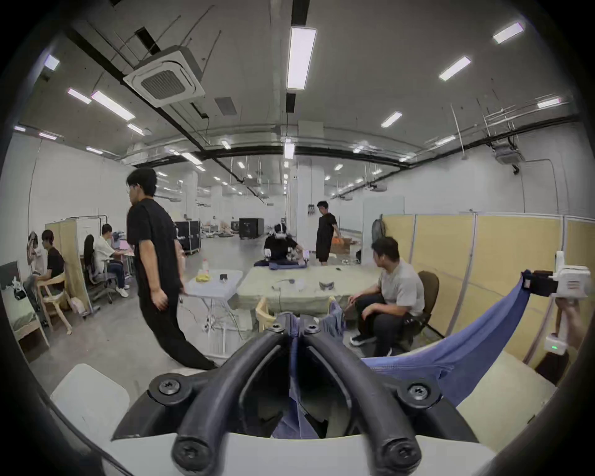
Distance of the spot at pixel (338, 200) from the lens? A rough figure will do. Answer: 7.9 m
Distance of the spot at pixel (214, 274) from the lens? A rough figure will do. Answer: 1.6 m
Distance of the spot at pixel (296, 212) from the lens? A rough figure will do. Answer: 6.4 m
Distance of the spot at pixel (195, 116) from the lens? A rough figure will do. Answer: 4.8 m
Distance of the spot at pixel (322, 296) from the lens? A rough figure will do. Answer: 1.7 m
Distance of the spot at pixel (282, 142) from the lens? A rough figure will do. Answer: 5.6 m
